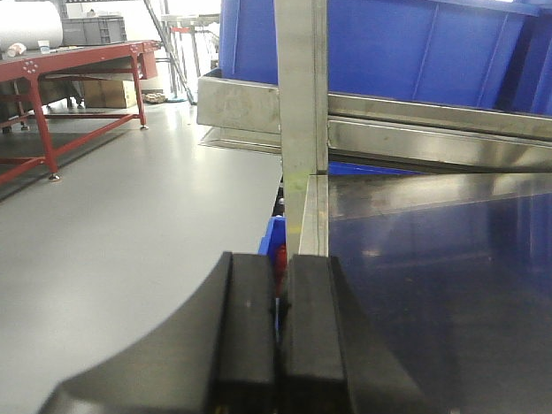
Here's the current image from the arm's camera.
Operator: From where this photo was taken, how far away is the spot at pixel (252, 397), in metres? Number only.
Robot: 0.075
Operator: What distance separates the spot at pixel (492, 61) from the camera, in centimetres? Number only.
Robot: 66.3
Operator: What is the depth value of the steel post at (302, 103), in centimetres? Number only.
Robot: 57.0
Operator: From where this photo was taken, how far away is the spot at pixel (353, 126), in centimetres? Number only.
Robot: 58.7
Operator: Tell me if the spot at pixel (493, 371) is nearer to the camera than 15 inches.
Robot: yes
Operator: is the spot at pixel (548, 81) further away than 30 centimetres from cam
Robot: yes
